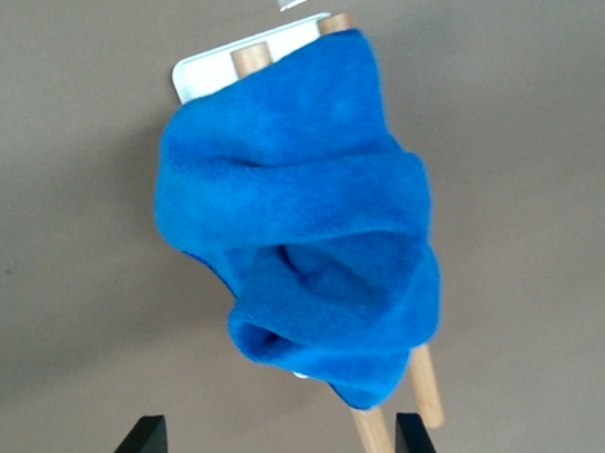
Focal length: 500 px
The rods at (377, 444) sits 256 millimetres from the camera.
The towel at (297, 227) sits 191 millimetres from the camera.
The surface at (544, 370) sits 441 millimetres from the camera.
The surface at (90, 30) sits 287 millimetres from the camera.
The surface at (104, 180) sits 312 millimetres from the camera.
The surface at (42, 429) sits 354 millimetres from the camera.
Depth-wise, the surface at (460, 342) exceeds the surface at (48, 205) by 101 millimetres.
